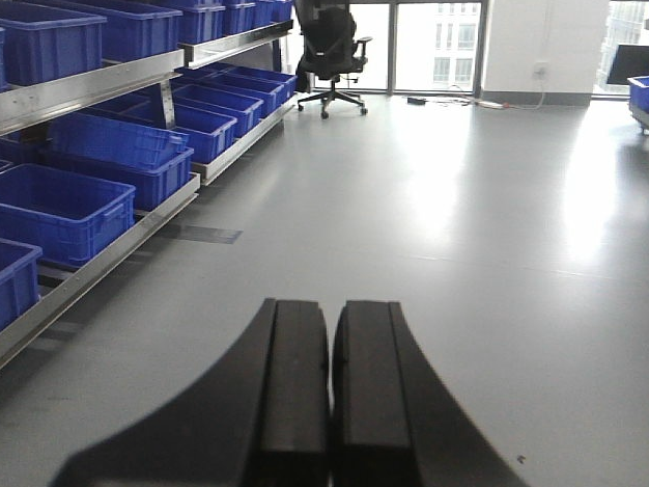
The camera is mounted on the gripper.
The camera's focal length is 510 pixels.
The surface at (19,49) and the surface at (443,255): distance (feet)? 5.2 feet.
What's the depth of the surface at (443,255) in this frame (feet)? 6.8 feet.
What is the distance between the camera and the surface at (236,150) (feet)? 9.0 feet.
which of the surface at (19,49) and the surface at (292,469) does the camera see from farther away The surface at (19,49).
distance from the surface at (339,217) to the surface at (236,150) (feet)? 2.4 feet.
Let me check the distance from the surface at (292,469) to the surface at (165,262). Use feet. 6.8 feet.
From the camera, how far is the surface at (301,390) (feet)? 0.3 feet.
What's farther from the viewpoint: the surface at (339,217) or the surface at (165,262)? The surface at (339,217).
